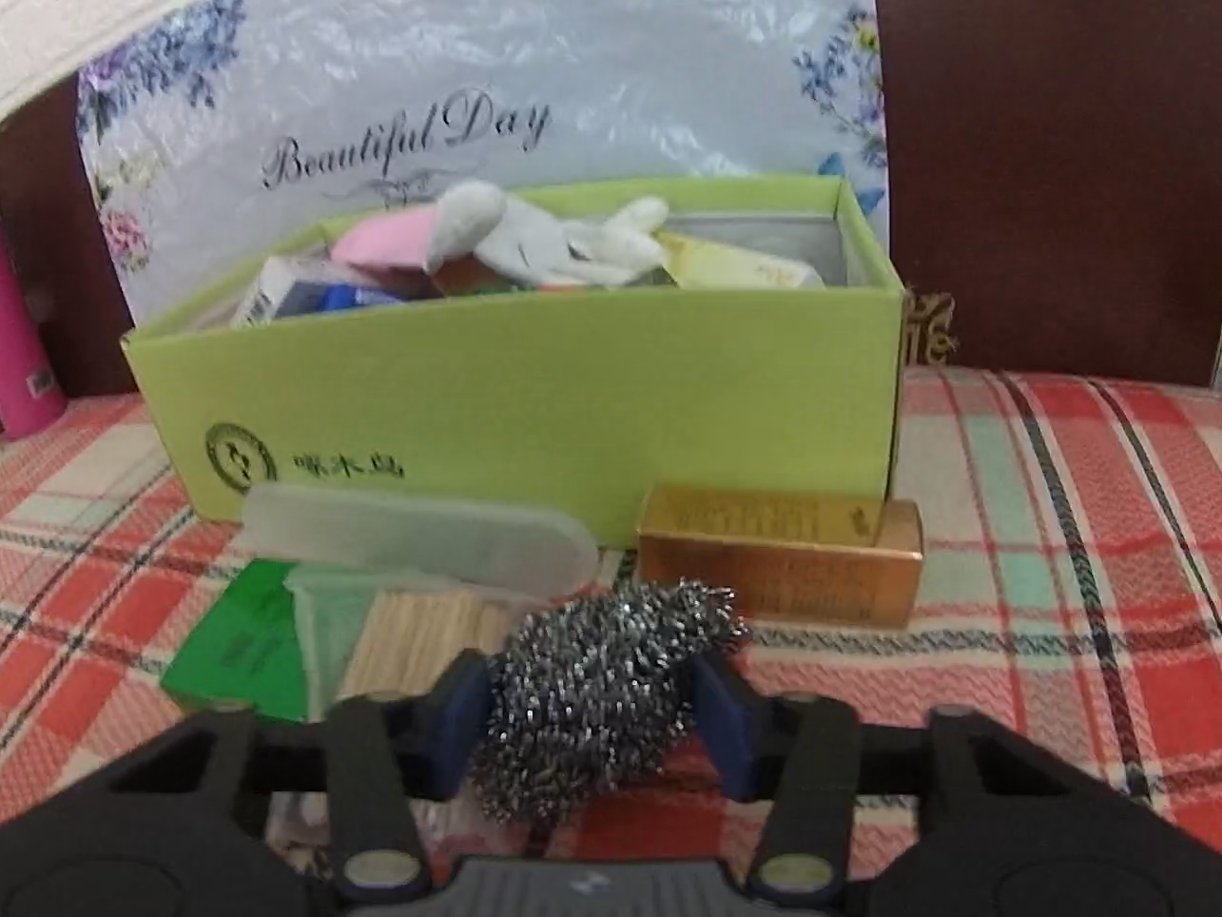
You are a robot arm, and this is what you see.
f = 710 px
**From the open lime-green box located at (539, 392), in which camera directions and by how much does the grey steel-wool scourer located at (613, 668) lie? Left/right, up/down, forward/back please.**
1.9 cm to the right, then 6.3 cm down, then 6.9 cm back

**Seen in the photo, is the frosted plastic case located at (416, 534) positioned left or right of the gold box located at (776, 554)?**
left

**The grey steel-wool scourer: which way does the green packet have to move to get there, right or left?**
right

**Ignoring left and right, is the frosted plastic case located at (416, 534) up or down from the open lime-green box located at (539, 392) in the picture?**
down

